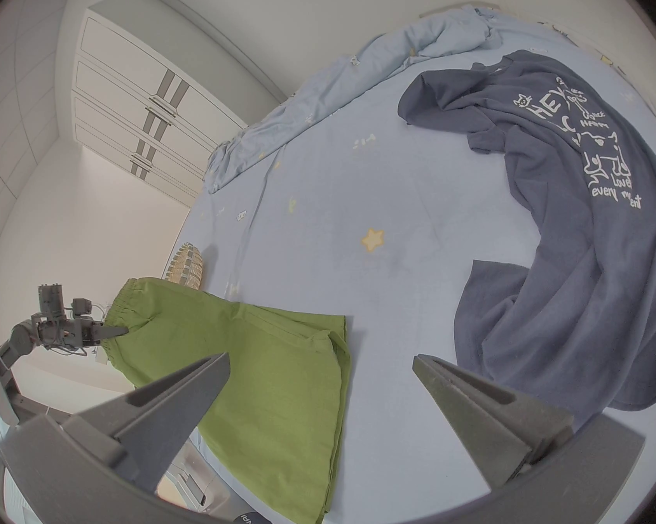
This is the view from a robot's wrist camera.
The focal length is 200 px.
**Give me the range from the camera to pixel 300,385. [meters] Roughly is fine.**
Roughly 0.24 m from the viewpoint.

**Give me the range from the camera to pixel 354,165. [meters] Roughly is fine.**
Roughly 0.36 m from the viewpoint.

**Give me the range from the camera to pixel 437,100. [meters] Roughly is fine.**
Roughly 0.27 m from the viewpoint.

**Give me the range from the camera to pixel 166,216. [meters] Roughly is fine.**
Roughly 2.24 m from the viewpoint.

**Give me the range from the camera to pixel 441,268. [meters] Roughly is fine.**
Roughly 0.21 m from the viewpoint.

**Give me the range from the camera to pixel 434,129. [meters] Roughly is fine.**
Roughly 0.28 m from the viewpoint.

